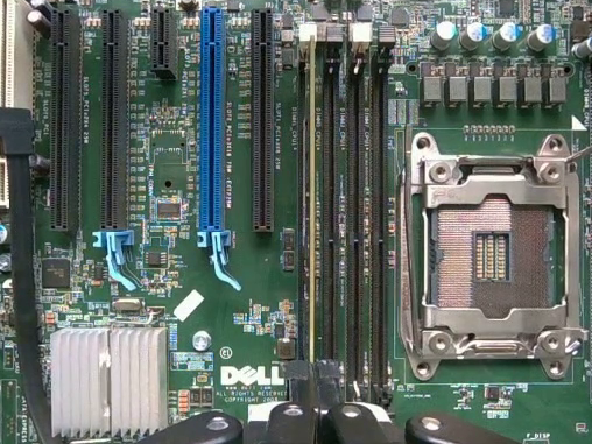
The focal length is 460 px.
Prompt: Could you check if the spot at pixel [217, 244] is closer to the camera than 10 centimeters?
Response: No

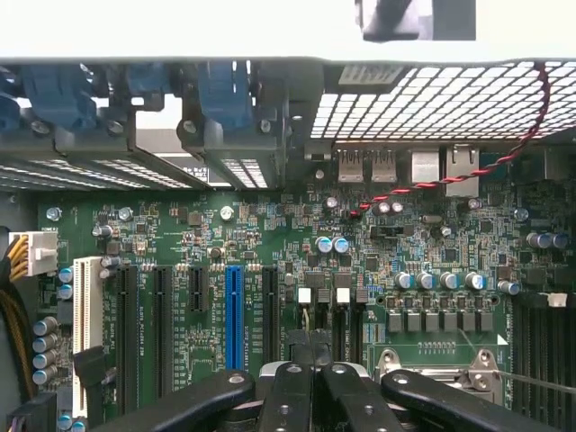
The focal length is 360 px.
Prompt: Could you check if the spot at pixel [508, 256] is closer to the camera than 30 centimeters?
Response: Yes

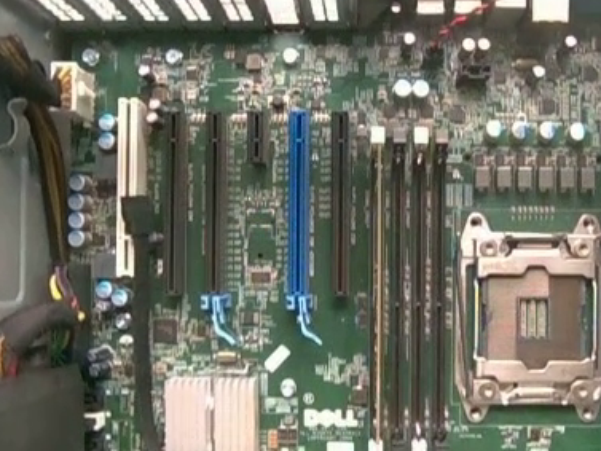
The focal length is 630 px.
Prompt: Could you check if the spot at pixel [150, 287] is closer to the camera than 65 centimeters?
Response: Yes

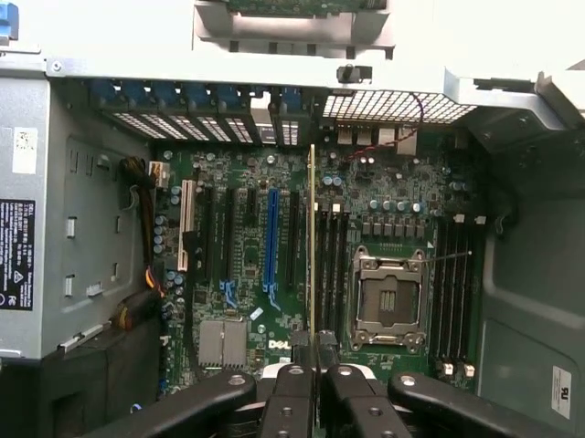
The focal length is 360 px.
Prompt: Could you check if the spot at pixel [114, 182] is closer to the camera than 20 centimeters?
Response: No

